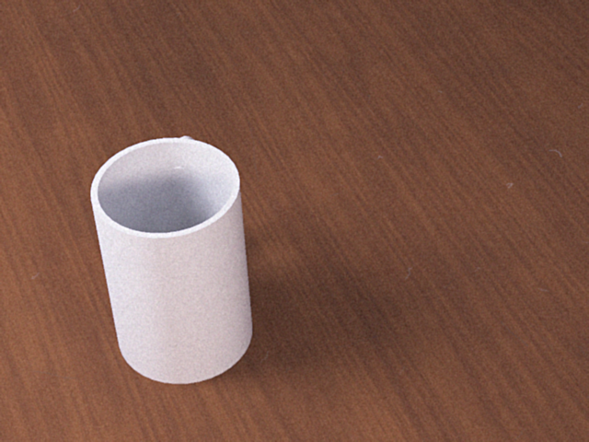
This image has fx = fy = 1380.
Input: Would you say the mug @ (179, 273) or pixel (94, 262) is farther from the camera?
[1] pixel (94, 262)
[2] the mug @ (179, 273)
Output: 1
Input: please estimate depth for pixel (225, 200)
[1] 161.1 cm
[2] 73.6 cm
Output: 2
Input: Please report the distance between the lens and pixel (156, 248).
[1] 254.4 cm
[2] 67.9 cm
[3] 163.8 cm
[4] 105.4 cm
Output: 2
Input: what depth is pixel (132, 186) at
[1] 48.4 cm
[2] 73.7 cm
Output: 2
